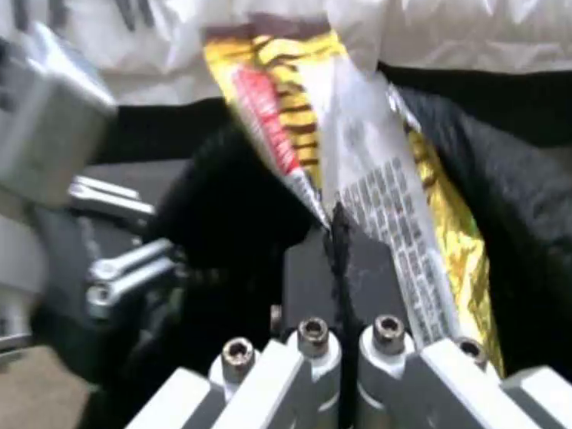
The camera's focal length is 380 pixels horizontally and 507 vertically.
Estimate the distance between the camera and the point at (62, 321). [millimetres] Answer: Approximately 163 millimetres.
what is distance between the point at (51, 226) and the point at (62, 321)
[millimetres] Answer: They're about 32 millimetres apart.
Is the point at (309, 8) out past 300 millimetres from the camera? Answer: yep
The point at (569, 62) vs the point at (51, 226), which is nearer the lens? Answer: That's the point at (51, 226).
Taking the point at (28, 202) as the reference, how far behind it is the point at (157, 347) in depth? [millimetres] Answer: 26 millimetres behind.
